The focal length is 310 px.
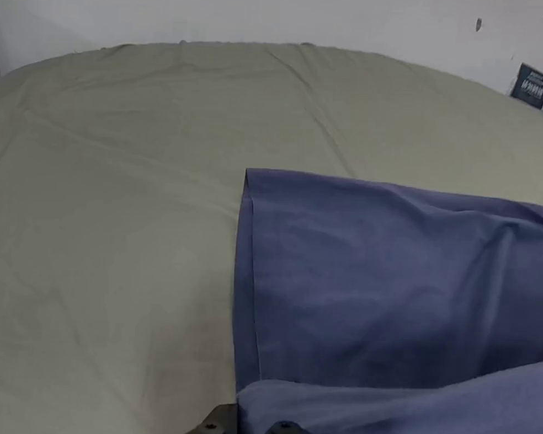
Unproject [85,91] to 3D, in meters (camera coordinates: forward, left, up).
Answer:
(0.467, 0.317, 0.236)

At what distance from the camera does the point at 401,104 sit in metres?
0.489

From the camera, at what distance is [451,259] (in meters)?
0.230

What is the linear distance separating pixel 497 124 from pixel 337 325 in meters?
0.599

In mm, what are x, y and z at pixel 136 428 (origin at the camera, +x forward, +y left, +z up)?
(136, 75, -116)

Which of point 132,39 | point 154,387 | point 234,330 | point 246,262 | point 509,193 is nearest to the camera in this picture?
point 154,387

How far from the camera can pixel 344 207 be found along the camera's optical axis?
261 mm

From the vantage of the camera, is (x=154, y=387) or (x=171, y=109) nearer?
(x=154, y=387)

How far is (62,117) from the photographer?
39.1cm

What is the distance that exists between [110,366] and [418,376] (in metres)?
0.194

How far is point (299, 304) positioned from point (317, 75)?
1.542 ft

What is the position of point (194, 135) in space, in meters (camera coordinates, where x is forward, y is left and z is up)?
(0.348, 0.086, 0.095)

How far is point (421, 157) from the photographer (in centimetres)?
36.4

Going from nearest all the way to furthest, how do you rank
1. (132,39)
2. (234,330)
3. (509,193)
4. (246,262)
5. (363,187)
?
(234,330), (246,262), (363,187), (509,193), (132,39)

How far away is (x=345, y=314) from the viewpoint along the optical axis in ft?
0.650

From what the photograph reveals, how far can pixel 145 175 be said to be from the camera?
0.291m

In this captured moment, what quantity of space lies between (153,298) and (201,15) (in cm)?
86.6

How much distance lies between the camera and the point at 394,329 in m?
0.190

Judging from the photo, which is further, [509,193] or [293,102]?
[293,102]

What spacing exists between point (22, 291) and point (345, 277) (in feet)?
0.817

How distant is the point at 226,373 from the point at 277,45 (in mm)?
744

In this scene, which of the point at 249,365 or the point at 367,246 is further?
the point at 367,246

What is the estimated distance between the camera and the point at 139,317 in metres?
0.186
